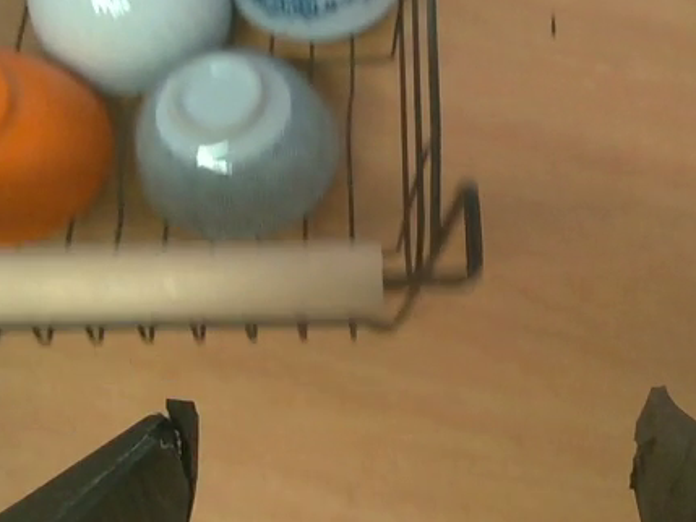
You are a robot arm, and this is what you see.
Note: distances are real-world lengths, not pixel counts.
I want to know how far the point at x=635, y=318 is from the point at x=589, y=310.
Around 2.7 cm, point to point.
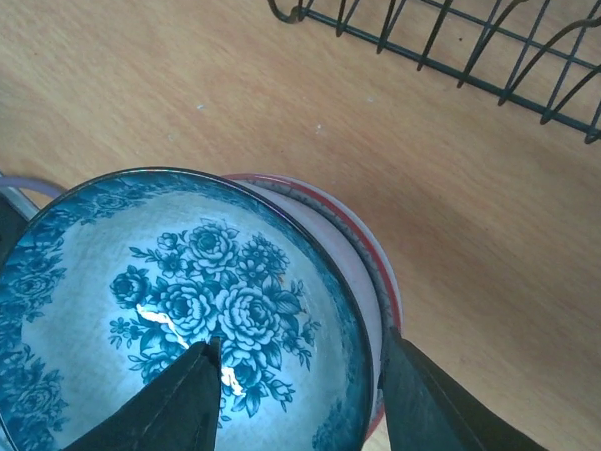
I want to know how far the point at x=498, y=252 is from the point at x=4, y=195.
Around 33.1 cm, point to point.
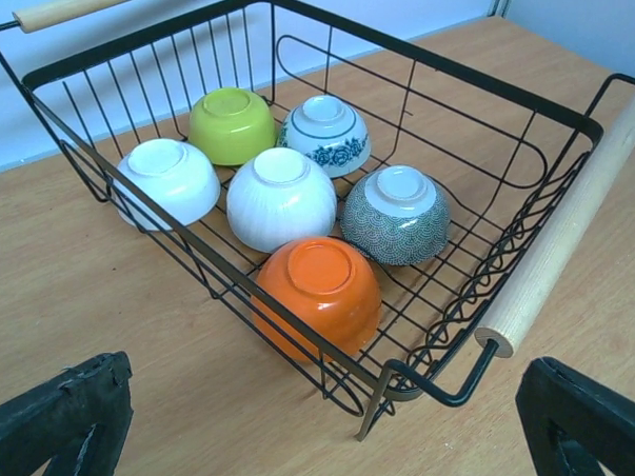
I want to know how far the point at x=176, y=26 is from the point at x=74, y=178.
Around 22.5 cm, point to point.
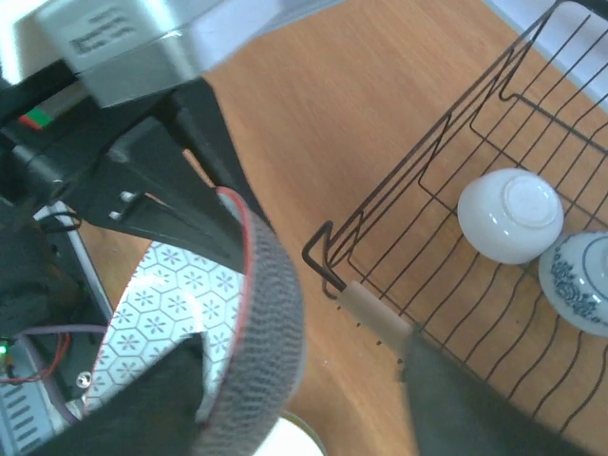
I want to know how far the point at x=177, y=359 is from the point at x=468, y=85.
Around 58.7 cm, point to point.
